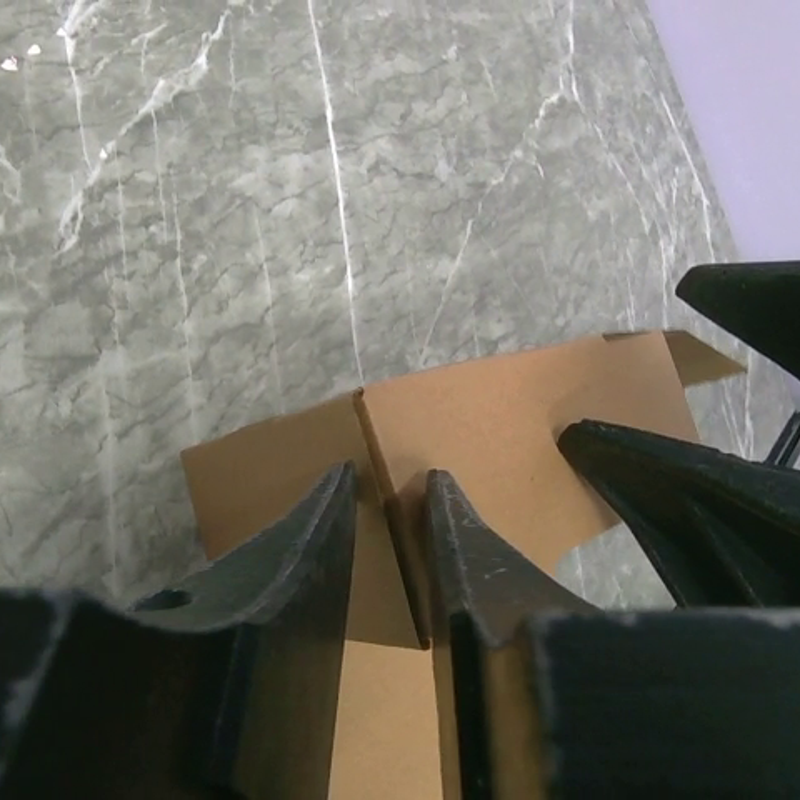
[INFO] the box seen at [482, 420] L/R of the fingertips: right
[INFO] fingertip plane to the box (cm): 2
